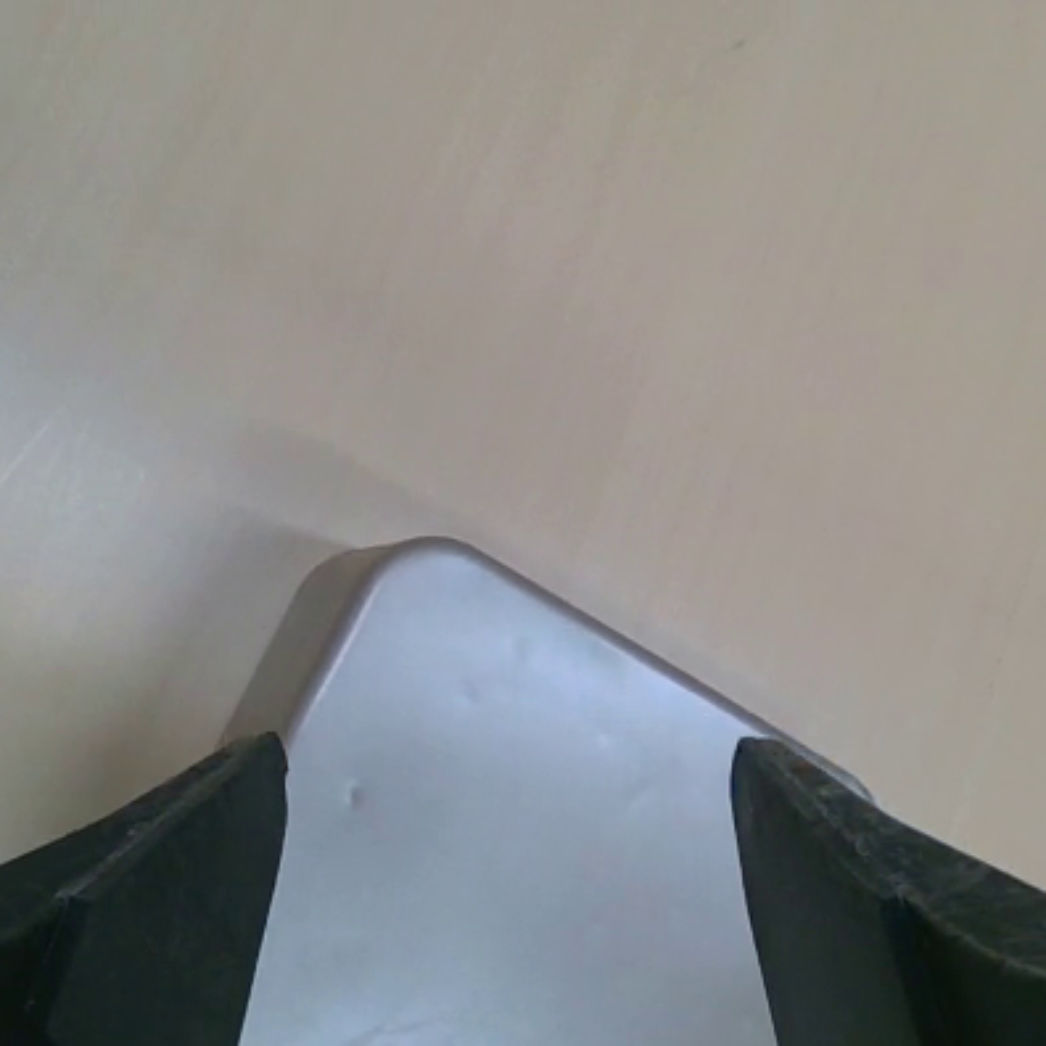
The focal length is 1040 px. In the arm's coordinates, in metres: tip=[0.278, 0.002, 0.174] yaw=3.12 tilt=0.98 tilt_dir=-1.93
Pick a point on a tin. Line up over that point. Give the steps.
Tin: at (489, 867)
Going straight down, the gripper lands at: (329, 719)
Offset right in the picture ≈ 0.041 m
Offset up in the picture ≈ -0.038 m
Picture right, in the arm's axes = (cos(yaw), sin(yaw)) = (cos(3.12), sin(3.12)) = (-1.000, 0.022)
Picture up, in the arm's axes = (-sin(yaw), cos(yaw)) = (-0.022, -1.000)
Move = offset right · picture right + offset up · picture up = 0.041 · (-1.000, 0.022) + (-0.038) · (-0.022, -1.000) = (-0.040, 0.039) m
New position = tip + move = (0.278, 0.002) + (-0.040, 0.039) = (0.238, 0.041) m
Distance to move = √((-0.040)² + 0.039²) = 0.056 m
Lined up to begin with (within 0.02 m)? 0.056 ≥ 0.02, so no
